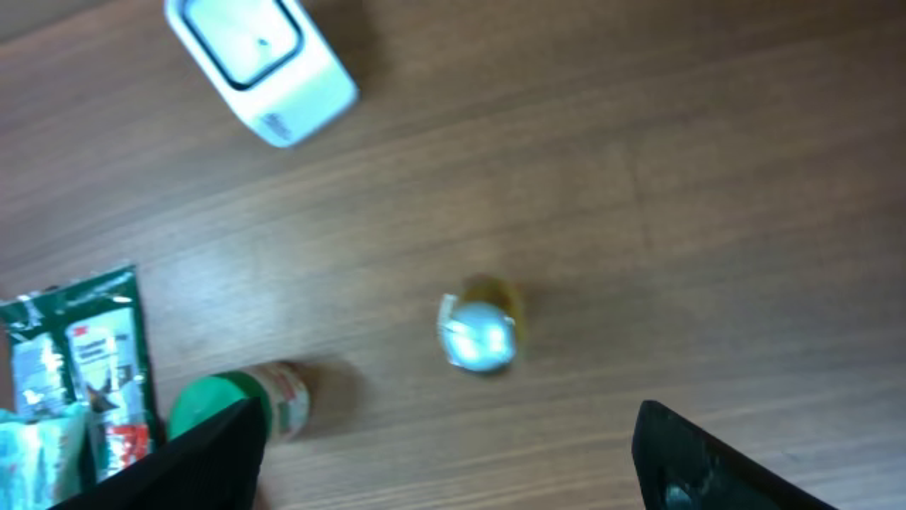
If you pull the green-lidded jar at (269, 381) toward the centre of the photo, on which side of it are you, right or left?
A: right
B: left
A
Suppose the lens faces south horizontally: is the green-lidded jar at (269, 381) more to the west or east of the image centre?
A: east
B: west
A
